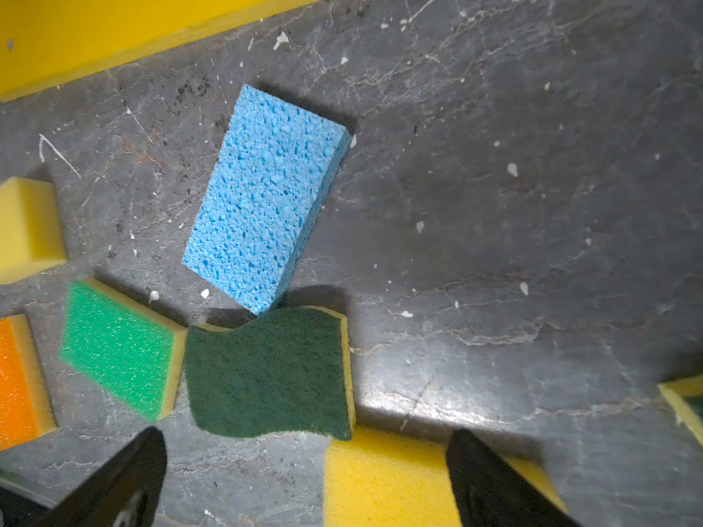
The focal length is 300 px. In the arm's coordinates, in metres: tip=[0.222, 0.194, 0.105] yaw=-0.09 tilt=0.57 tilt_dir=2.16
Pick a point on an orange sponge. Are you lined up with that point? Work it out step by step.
Orange sponge: pixel (2, 344)
Spot straight below the gripper: (364, 351)
Offset right in the image ~ -0.349 m
Offset up in the image ~ -0.024 m (as if seen from straight overhead; perspective puts the point's pixel above the landing spot)
Image right, in the arm's axes = (cos(yaw), sin(yaw)) = (cos(-0.09), sin(-0.09)) = (0.996, -0.090)
Image up, in the arm's axes = (-sin(yaw), cos(yaw)) = (0.090, 0.996)
Move = offset right * image right + offset up * image up = -0.349 * (0.996, -0.090) + (-0.024) * (0.090, 0.996) = (-0.350, 0.008) m
New position = tip + move = (0.222, 0.194) + (-0.350, 0.008) = (-0.128, 0.202) m
Length of the move = sqrt((-0.350)**2 + 0.008**2) = 0.350 m
Lined up (within 0.02 m)? 0.350 >= 0.02, so no
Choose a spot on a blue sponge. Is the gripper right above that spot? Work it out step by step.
Blue sponge: pixel (283, 147)
Spot straight below the gripper: (364, 351)
Offset right in the image ~ -0.047 m
Offset up in the image ~ 0.116 m
Image right, in the arm's axes = (cos(yaw), sin(yaw)) = (cos(-0.09), sin(-0.09)) = (0.996, -0.090)
Image up, in the arm's axes = (-sin(yaw), cos(yaw)) = (0.090, 0.996)
Move = offset right * image right + offset up * image up = -0.047 * (0.996, -0.090) + 0.116 * (0.090, 0.996) = (-0.036, 0.120) m
New position = tip + move = (0.222, 0.194) + (-0.036, 0.120) = (0.186, 0.314) m
Length of the move = sqrt((-0.036)**2 + 0.120**2) = 0.125 m
Lined up (within 0.02 m)? 0.125 >= 0.02, so no
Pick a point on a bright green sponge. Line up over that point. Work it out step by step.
Bright green sponge: pixel (121, 344)
Spot straight below the gripper: (364, 351)
Offset right in the image ~ -0.182 m
Offset up in the image ~ -0.008 m (as if seen from straight overhead; perspective puts the point's pixel above the landing spot)
Image right, in the arm's axes = (cos(yaw), sin(yaw)) = (cos(-0.09), sin(-0.09)) = (0.996, -0.090)
Image up, in the arm's axes = (-sin(yaw), cos(yaw)) = (0.090, 0.996)
Move = offset right * image right + offset up * image up = -0.182 * (0.996, -0.090) + (-0.008) * (0.090, 0.996) = (-0.182, 0.008) m
New position = tip + move = (0.222, 0.194) + (-0.182, 0.008) = (0.040, 0.202) m
Length of the move = sqrt((-0.182)**2 + 0.008**2) = 0.182 m
Lined up before moving (within 0.02 m)? 0.182 >= 0.02, so no
